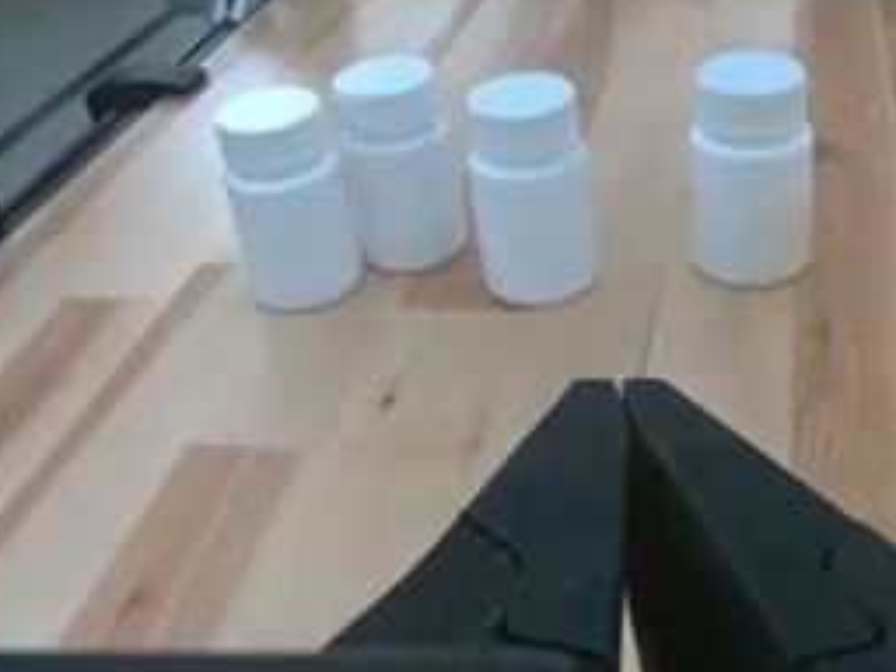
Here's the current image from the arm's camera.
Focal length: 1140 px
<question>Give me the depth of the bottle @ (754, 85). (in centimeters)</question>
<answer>35.4</answer>
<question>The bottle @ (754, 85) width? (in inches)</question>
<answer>1.5</answer>
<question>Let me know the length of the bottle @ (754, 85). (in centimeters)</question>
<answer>7.6</answer>
